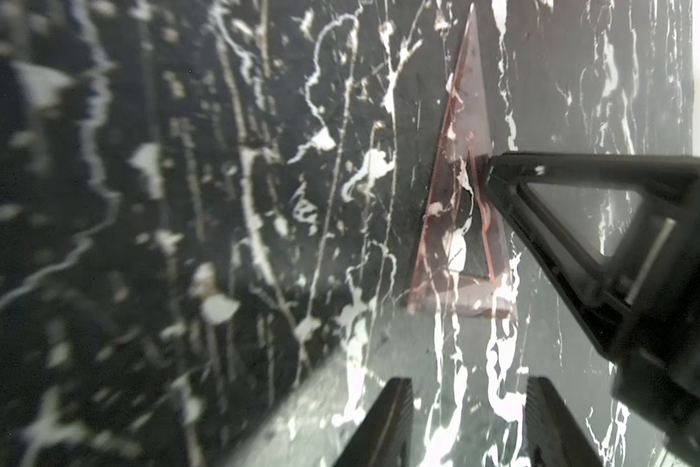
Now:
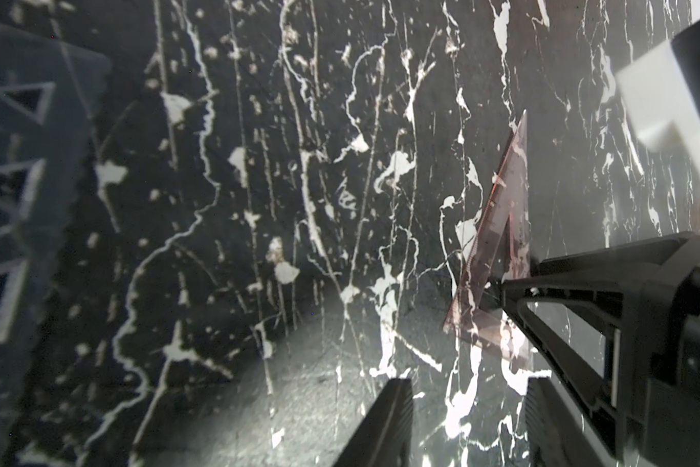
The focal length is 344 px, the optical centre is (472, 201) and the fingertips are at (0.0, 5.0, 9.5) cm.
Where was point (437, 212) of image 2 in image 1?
[419, 222]
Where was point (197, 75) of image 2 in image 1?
[77, 38]
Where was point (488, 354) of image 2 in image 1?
[474, 380]
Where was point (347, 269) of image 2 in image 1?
[304, 298]
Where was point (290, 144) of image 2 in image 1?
[227, 139]
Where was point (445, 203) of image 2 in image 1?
[429, 210]
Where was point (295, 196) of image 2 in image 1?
[233, 209]
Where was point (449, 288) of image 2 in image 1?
[432, 311]
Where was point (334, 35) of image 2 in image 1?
out of view
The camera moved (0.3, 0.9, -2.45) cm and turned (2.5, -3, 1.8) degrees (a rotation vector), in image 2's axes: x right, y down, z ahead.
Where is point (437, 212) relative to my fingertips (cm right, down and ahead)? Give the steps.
In image 1: (419, 222)
Lens distortion: small
With the camera's turn undone = (419, 222) rotated by (-2.5, 3, -1.8) degrees = (438, 238)
Parallax in y = 238 - 212 = 26 px
Pixels from centre = 238 - 201 = 37 px
Depth = (focal length · move down - pixels from centre · move ahead) / parallax = (344 · 0.9 - 37 · (-2.45)) / 26 = (309.6 - (-90.65)) / 26 = 400.25 / 26 = 15.4 cm
Right of the camera = (x - centre x) · depth / focal length = (437 - 472) · 15.4 / 344 = -1.6 cm
Down from the camera = (y - centre y) · depth / focal length = (212 - 201) · 15.4 / 344 = 0.5 cm
From the fingertips = (right, down, depth) - fingertips = (-1.6, 0.5, 15.4) - (0.0, 5.0, 9.5) = (-1.6, -4.5, 5.9) cm
If I closed now, would that point be between the fingertips? no
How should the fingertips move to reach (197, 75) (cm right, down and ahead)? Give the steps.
In image 1: (77, 38)
Lens distortion: small
With the camera's turn undone = (77, 38) rotated by (-2.5, 3, -1.8) degrees = (119, 76)
Parallax in x = 119 - 197 = -78 px
Pixels from centre = 119 - 472 = -353 px
Depth = (focal length · move right - pixels from centre · move ahead) / parallax = (344 · 0.3 - (-353) · (-2.45)) / (-78) = (103.2 - 864.85) / (-78) = -761.65 / (-78) = 9.8 cm
Right of the camera ≈ -7.8 cm
Down from the camera ≈ -3.4 cm
From the fingertips = (right, down, depth) - fingertips = (-7.8, -3.4, 9.8) - (0.0, 5.0, 9.5) = (-7.8, -8.4, 0.3) cm
If I closed now, would that point be between the fingertips? no
